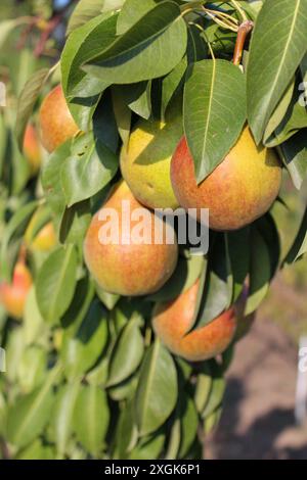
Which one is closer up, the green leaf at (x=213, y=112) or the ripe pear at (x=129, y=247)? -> The green leaf.
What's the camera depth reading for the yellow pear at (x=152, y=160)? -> 29.0 inches.
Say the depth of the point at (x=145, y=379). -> 36.7 inches.
